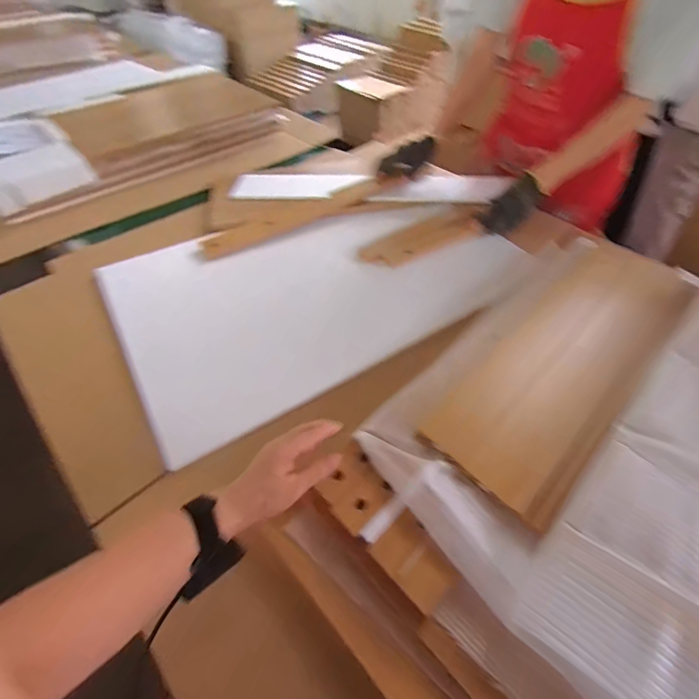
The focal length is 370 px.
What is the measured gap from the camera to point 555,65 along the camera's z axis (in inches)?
32.87

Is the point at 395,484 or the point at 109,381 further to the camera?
the point at 109,381

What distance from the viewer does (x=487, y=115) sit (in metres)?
1.069

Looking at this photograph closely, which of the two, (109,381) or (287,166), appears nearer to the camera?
(109,381)

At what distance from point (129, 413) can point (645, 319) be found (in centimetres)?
119.3

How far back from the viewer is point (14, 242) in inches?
42.26

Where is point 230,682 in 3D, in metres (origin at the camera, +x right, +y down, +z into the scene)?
(-0.149, 0.416, 0.462)

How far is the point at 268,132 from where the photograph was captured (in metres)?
1.419

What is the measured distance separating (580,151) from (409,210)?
411 mm

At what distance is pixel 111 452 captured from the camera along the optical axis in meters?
0.869

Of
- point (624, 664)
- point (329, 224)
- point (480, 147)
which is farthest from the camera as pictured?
point (480, 147)

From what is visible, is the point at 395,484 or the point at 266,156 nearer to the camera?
the point at 395,484

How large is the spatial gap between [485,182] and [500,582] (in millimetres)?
993

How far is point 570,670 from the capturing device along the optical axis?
371 mm

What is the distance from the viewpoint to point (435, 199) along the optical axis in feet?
3.425

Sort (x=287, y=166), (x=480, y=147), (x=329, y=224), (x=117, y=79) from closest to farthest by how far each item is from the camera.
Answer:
1. (x=329, y=224)
2. (x=480, y=147)
3. (x=287, y=166)
4. (x=117, y=79)

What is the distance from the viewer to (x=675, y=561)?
41.4cm

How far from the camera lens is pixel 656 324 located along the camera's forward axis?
2.597 ft

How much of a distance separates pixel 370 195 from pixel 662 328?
767 millimetres

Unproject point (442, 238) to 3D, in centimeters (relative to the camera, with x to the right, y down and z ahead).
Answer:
(22.8, -27.4, 91.1)

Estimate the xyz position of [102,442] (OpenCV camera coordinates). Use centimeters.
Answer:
(-57.0, 21.4, 85.7)

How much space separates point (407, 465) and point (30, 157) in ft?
4.735

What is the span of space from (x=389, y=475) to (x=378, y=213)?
0.771m
